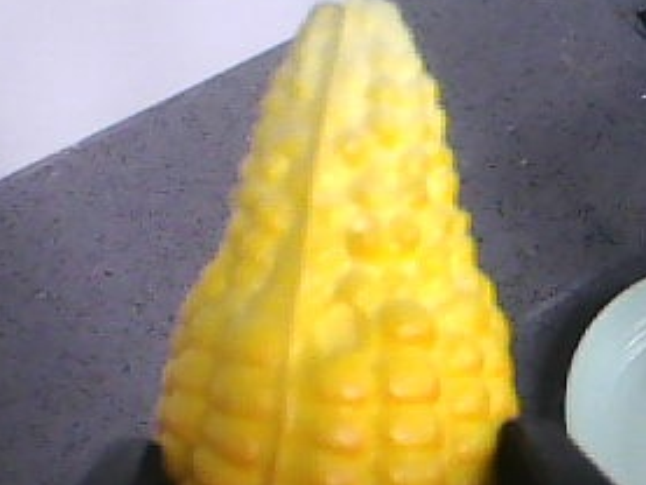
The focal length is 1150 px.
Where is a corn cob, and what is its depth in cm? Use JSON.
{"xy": [339, 395], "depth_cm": 10.2}
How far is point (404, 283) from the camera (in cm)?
10.7
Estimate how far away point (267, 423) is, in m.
0.10
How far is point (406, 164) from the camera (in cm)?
11.0
